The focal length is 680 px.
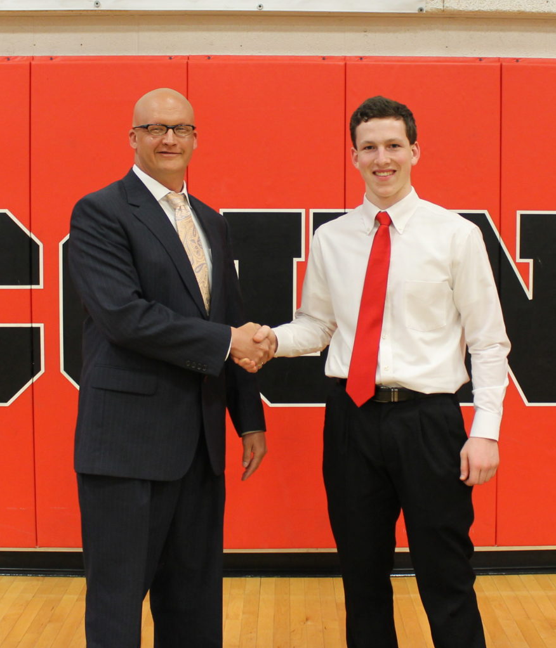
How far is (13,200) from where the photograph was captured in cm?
287

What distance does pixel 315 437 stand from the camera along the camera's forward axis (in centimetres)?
294

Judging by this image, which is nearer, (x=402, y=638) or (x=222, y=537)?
(x=222, y=537)

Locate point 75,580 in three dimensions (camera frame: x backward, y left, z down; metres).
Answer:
(-2.94, 0.88, 1.11)

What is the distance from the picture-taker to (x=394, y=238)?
6.16 feet

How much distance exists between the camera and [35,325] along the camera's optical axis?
2.91 metres

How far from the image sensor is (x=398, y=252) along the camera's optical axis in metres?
1.86

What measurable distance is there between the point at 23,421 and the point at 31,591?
705 mm

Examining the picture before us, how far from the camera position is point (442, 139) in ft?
9.37

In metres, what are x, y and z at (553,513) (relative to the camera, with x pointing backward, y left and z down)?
(-2.96, -1.20, 0.83)

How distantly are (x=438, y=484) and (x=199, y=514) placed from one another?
0.68 meters

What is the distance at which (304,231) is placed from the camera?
9.48 feet

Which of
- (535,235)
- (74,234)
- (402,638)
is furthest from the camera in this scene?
(535,235)

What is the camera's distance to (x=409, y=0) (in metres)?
2.88

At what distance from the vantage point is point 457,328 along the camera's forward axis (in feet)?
6.19

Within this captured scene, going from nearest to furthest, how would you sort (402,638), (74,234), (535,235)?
(74,234) < (402,638) < (535,235)

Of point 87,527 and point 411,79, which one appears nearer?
point 87,527

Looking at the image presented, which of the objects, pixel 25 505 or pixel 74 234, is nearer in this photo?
pixel 74 234

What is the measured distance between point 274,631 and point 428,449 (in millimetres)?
1158

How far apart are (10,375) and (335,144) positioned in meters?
1.70

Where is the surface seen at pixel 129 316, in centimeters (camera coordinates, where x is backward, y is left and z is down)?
(-172, 38, -2)

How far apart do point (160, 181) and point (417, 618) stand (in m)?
1.88

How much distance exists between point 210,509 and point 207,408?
321 millimetres
